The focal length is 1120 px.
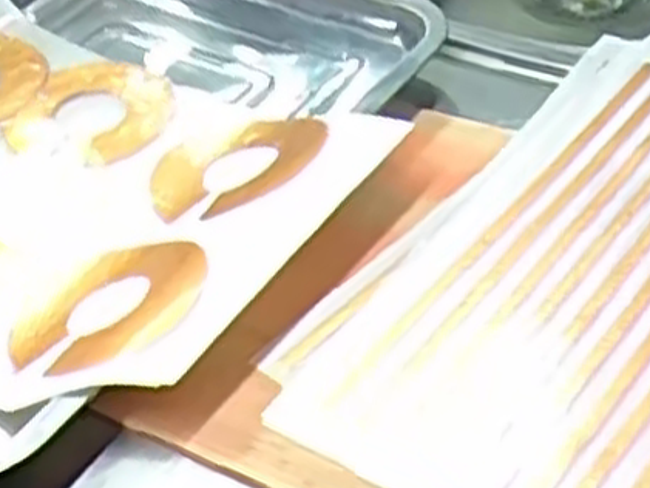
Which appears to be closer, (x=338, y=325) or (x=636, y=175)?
(x=338, y=325)

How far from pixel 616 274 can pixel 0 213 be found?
0.877ft

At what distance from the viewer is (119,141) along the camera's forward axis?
0.547 metres

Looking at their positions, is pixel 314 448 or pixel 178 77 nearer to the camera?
pixel 314 448

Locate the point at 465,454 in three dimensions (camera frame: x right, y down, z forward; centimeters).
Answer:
(4.8, 7.2, 38.4)

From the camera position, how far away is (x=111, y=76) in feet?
1.895

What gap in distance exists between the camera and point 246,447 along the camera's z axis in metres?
0.401

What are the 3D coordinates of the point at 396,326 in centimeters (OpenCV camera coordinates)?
(2.7, 3.2, 43.4)

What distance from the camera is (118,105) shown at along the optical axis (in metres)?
0.561

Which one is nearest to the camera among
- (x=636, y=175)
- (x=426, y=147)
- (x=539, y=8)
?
(x=636, y=175)

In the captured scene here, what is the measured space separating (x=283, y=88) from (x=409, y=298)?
0.177 metres

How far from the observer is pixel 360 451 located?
0.385 m

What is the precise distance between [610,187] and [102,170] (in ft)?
0.775

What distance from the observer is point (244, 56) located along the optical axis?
616 millimetres

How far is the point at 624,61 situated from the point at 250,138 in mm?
191

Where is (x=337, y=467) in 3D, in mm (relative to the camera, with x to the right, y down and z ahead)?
(4, 77, 385)

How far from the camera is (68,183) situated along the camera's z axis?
52.1cm

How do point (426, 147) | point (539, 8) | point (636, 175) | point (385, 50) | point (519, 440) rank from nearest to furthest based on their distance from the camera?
point (519, 440) → point (636, 175) → point (426, 147) → point (385, 50) → point (539, 8)

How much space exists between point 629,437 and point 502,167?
5.80 inches

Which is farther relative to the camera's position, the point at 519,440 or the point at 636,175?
the point at 636,175

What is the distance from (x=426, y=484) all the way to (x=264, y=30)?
332mm

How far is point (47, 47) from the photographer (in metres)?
0.610

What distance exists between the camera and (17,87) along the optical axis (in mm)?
577
